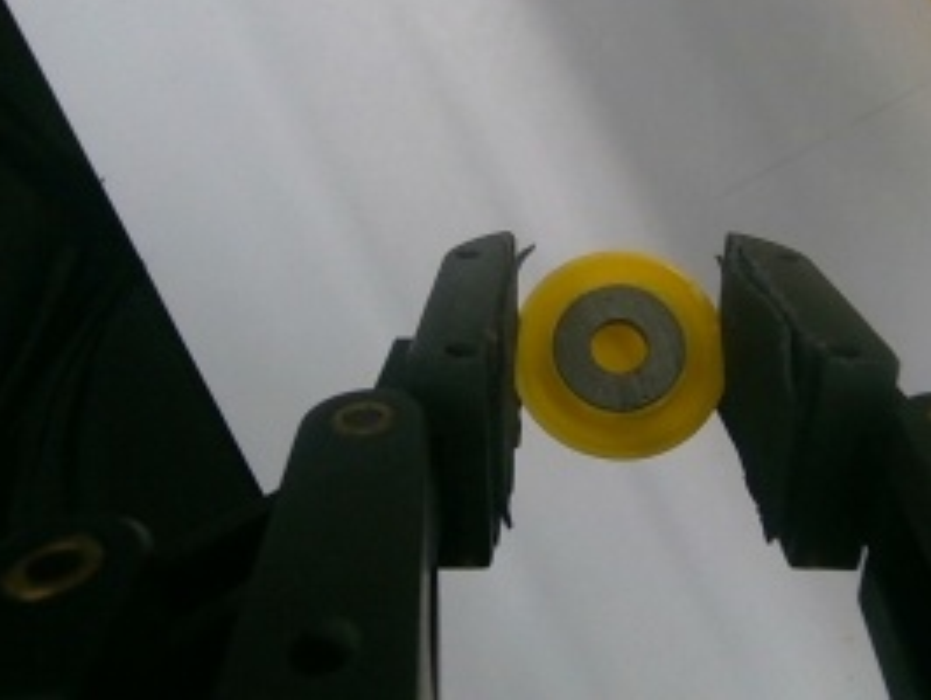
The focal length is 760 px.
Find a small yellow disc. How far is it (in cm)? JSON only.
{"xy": [617, 369], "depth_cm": 9.7}
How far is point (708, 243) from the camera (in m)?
0.297
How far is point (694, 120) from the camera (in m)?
0.298
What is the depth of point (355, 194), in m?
0.299
